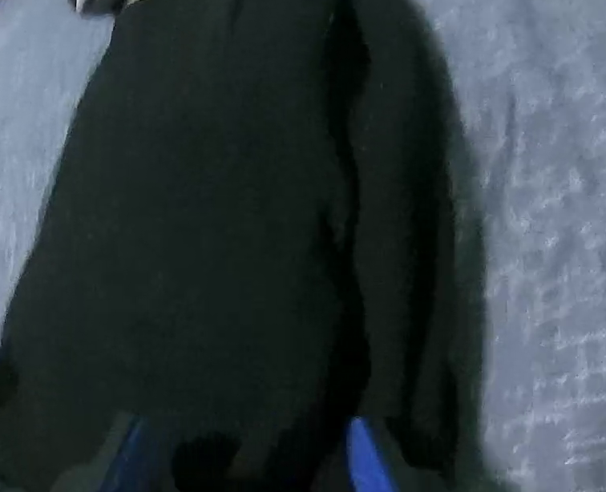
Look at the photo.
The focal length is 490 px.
Depth to the spot at [243, 212], please. Spell it out.

seventeen centimetres

Depth to the spot at [210, 269], please. Spell it out.

seventeen centimetres

Depth to the spot at [267, 473], please. Spell it out.

thirteen centimetres

Depth to the spot at [125, 312], please. Spell it out.

eighteen centimetres

